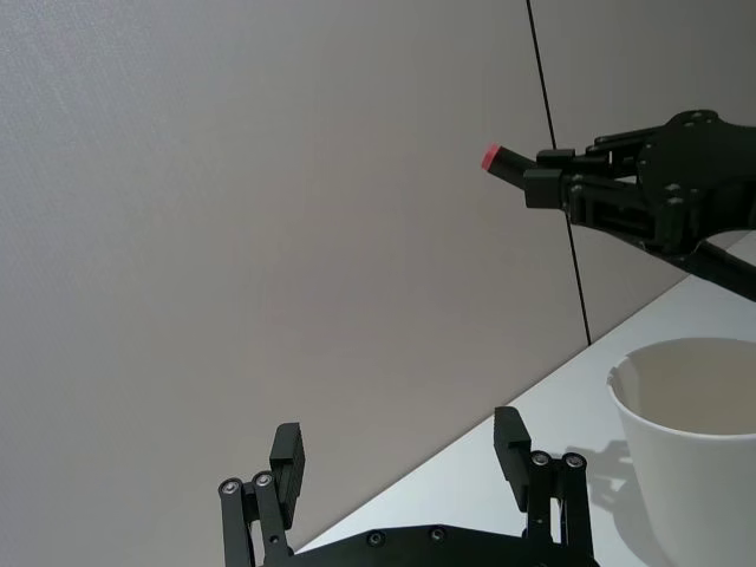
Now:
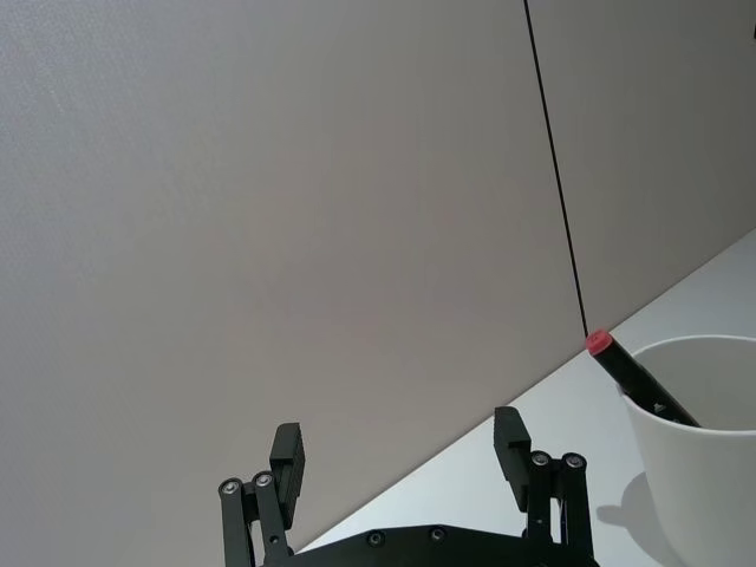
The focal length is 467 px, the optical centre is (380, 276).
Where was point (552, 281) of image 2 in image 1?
[552, 281]
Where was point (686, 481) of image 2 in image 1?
[687, 480]
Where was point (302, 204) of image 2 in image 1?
[304, 203]
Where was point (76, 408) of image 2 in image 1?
[77, 405]
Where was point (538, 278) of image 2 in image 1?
[538, 278]
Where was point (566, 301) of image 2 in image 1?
[566, 301]
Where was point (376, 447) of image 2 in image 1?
[376, 445]
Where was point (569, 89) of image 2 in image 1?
[571, 89]
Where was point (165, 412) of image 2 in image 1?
[166, 410]
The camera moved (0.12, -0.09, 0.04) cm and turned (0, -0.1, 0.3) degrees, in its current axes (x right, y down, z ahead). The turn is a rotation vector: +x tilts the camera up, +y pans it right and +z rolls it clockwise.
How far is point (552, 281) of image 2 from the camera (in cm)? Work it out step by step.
Same point in image 1: (552, 281)
Lens distortion: small
Without the rotation = (552, 281) rotated by (0, 0.1, -0.3) degrees = (553, 280)
Shift in x = 553 − 552 = 1 px, too small to triangulate
Depth ≈ 46.3 cm
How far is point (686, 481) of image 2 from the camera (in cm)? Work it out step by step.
Same point in image 1: (687, 480)
Lens distortion: small
Without the rotation = (687, 480) rotated by (0, 0.1, -0.3) degrees = (689, 479)
Shift in x = 689 − 686 = 3 px, too small to triangulate
Depth ≈ 23.0 cm
